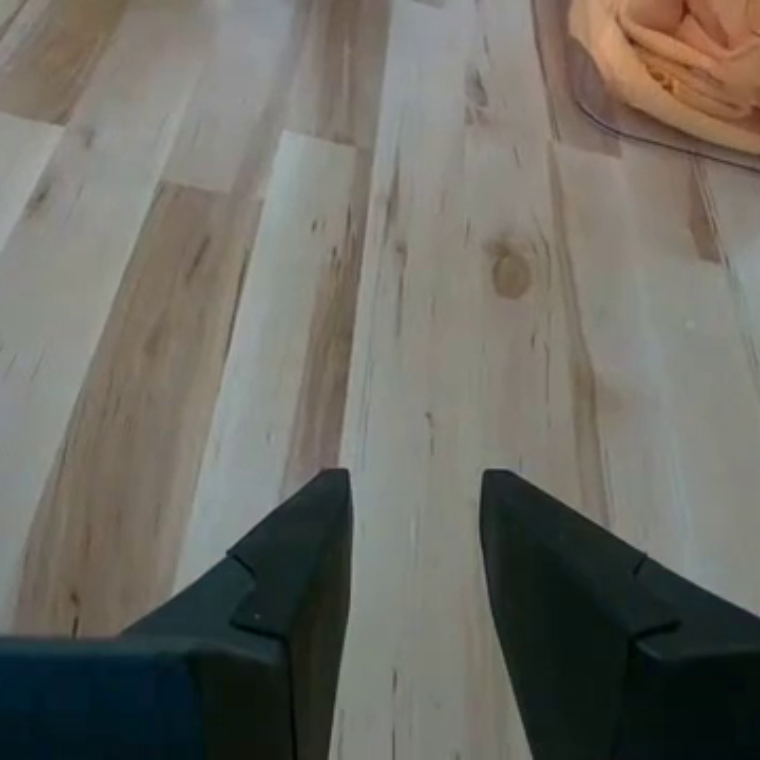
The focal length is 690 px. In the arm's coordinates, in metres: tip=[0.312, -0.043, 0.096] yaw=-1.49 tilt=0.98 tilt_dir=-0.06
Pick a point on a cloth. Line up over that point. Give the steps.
Cloth: pixel (733, 66)
Going straight down, the gripper lands at: (322, 667)
Gap right in the image ≈ 0.189 m
Gap up in the image ≈ 0.283 m
Image right, in the arm's axes = (cos(yaw), sin(yaw)) = (cos(-1.49), sin(-1.49)) = (0.081, -0.997)
Image up, in the arm's axes = (-sin(yaw), cos(yaw)) = (0.997, 0.081)
Move = gap right * image right + gap up * image up = 0.189 * (0.081, -0.997) + 0.283 * (0.997, 0.081) = (0.297, -0.166) m
Target = tip + move = (0.312, -0.043) + (0.297, -0.166) = (0.609, -0.209) m
Length of the move = sqrt(0.297^2 + (-0.166)^2) = 0.340 m
Lined up already (within 0.02 m)? 0.340 >= 0.02, so no
